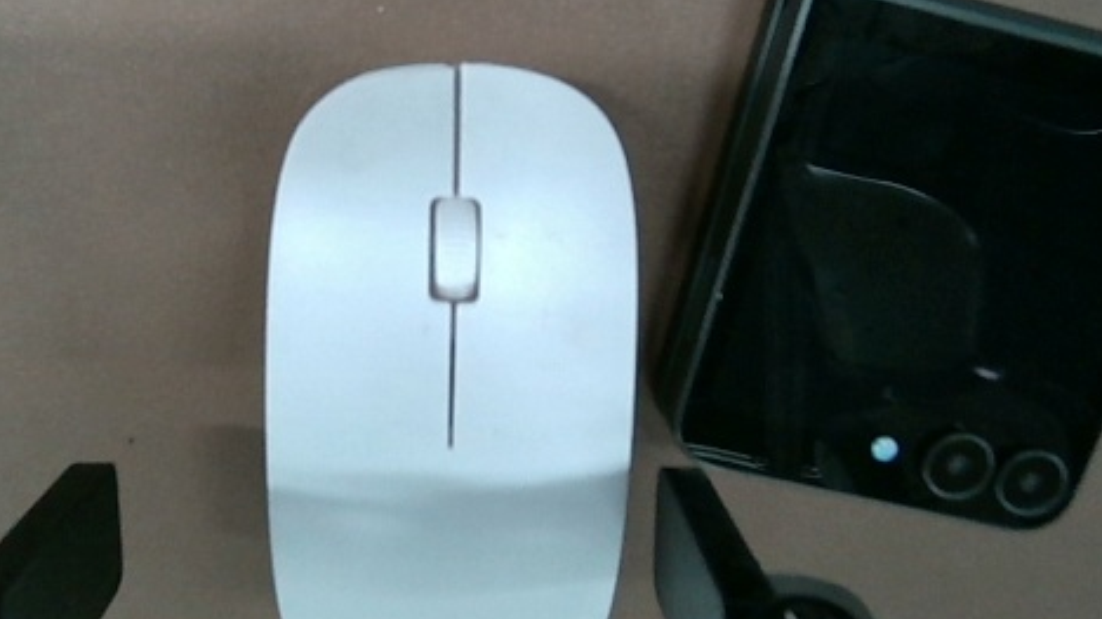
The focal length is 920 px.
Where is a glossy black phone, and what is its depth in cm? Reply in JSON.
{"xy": [924, 241], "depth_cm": 14.4}
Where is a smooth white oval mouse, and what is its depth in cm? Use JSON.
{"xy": [450, 365], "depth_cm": 13.5}
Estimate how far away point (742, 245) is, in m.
0.144
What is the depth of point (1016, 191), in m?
0.143
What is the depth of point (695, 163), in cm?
15.4
